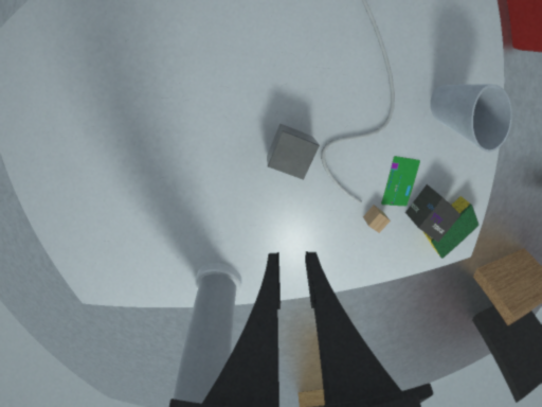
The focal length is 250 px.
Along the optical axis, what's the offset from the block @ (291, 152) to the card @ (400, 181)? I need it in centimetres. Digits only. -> 7.3
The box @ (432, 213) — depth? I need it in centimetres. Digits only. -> 33.7
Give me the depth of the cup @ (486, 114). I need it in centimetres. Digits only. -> 24.7
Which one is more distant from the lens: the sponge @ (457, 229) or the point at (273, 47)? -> sponge @ (457, 229)
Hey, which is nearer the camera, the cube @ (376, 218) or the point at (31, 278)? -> cube @ (376, 218)
